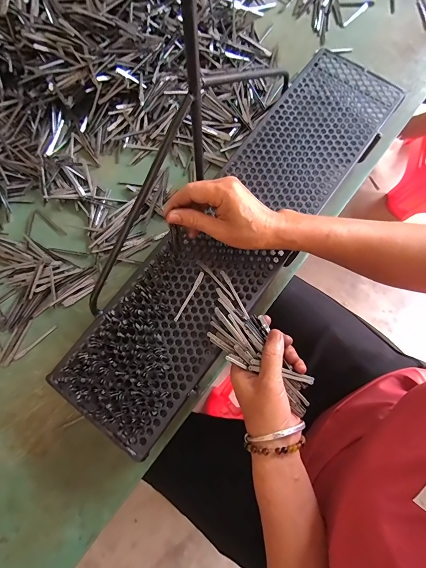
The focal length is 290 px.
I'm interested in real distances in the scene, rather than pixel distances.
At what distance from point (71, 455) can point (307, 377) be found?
315mm

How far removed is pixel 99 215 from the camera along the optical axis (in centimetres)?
44.8

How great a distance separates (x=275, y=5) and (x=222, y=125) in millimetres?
304

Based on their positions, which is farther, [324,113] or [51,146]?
[51,146]

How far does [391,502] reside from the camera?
0.717 feet

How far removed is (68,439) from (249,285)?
31.0cm

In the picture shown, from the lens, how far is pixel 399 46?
0.54 m

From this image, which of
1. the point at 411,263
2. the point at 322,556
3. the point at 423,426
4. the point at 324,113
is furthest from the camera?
the point at 324,113

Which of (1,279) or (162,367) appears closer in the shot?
(162,367)

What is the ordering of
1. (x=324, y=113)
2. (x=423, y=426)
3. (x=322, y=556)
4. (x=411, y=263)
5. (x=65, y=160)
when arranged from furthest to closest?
(x=65, y=160) → (x=324, y=113) → (x=411, y=263) → (x=322, y=556) → (x=423, y=426)

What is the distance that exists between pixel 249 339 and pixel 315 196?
0.690 feet

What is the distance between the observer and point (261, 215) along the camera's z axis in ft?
1.03

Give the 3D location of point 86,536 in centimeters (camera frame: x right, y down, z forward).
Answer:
(-15.5, 30.9, 35.8)

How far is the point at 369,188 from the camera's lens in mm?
1155

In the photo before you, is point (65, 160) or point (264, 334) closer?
point (264, 334)

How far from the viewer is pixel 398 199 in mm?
1095

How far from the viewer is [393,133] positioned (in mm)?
494

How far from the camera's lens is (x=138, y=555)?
0.87 m

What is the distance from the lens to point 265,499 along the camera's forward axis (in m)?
0.27

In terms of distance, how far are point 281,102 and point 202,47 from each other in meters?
0.19

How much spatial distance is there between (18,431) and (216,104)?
0.56 meters

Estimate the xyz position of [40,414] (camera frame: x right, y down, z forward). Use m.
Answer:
(-0.229, 0.173, 0.389)

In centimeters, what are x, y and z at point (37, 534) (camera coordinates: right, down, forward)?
(-21.5, 30.7, 35.9)
